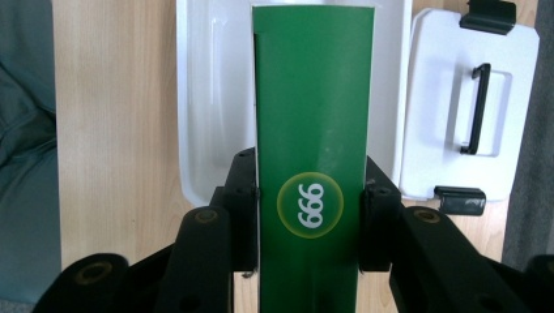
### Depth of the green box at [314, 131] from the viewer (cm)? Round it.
7

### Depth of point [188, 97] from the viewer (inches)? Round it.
8

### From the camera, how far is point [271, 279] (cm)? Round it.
8

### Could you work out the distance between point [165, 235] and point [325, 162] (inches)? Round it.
12

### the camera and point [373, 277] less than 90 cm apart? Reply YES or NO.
YES.

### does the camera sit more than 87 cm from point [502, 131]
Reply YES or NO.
NO.

